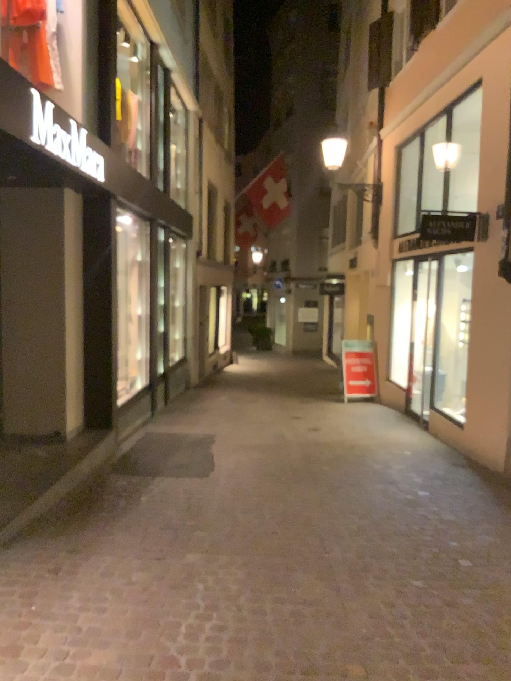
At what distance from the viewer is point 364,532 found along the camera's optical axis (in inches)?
166

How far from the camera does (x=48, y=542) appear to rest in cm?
376

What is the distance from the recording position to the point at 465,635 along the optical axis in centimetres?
288

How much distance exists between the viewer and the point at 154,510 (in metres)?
4.50

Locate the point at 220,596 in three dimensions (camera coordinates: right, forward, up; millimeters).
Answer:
(-187, 3193, -1463)

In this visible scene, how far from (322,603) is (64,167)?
384 cm

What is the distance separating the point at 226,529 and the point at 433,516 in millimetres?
1664

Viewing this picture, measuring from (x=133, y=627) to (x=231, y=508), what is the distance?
1863 millimetres

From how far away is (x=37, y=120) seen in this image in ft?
13.5

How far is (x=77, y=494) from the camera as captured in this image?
4719 millimetres

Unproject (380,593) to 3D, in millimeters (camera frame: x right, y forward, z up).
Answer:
(725, 3299, -1496)

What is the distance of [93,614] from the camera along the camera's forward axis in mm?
2934

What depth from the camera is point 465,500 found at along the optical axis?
493cm

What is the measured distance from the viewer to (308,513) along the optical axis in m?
4.58

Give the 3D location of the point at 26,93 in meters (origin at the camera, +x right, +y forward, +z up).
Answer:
(-1.50, 3.77, 1.58)
